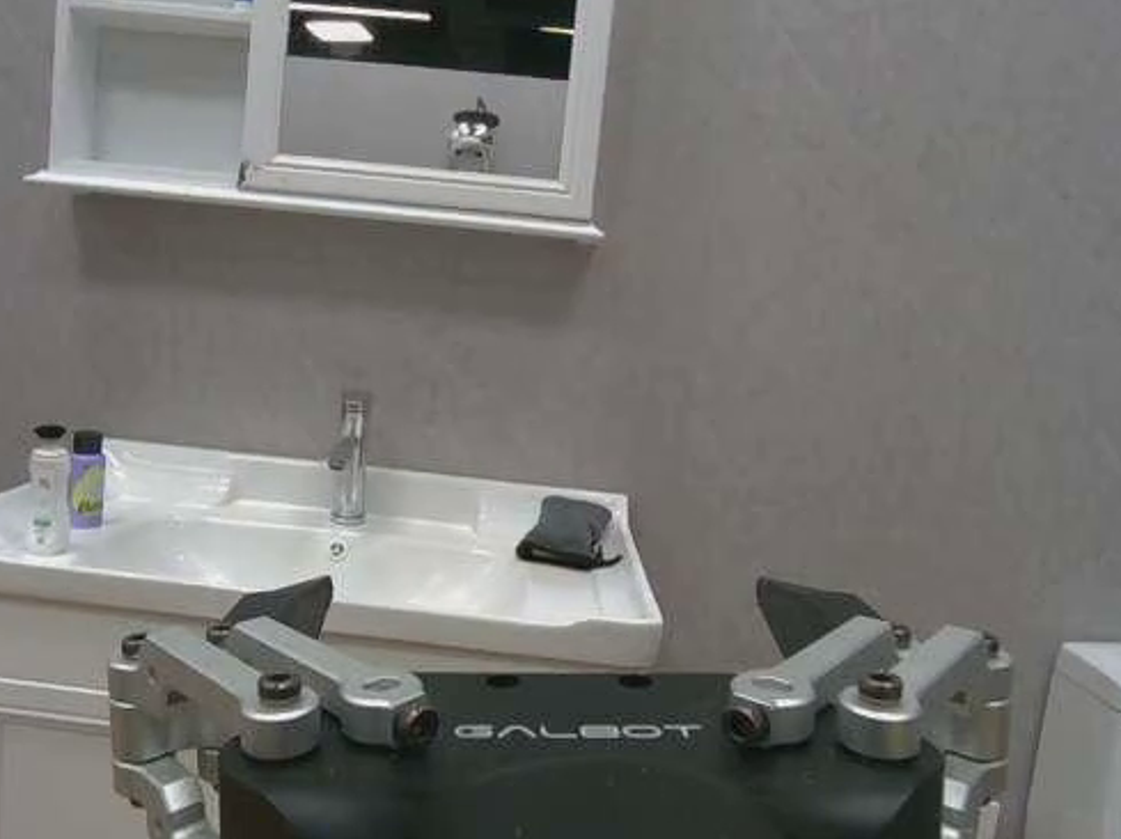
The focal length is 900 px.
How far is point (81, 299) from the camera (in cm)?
134.7
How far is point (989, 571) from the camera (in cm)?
135.3
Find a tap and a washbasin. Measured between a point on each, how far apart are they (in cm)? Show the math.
Tap: at (347, 457), depth: about 121.9 cm
Washbasin: at (209, 526), depth: about 124.5 cm
Offset across the image: about 22.0 cm
Depth offset = 124.5 - 121.9 = 2.6 cm
Straight-line distance = sqrt(offset across the image^2 + depth offset^2) = sqrt(22.0^2 + 2.6^2) = 22.2 cm
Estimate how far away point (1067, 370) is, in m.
1.316
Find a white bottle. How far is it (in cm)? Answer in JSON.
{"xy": [46, 537], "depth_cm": 101.9}
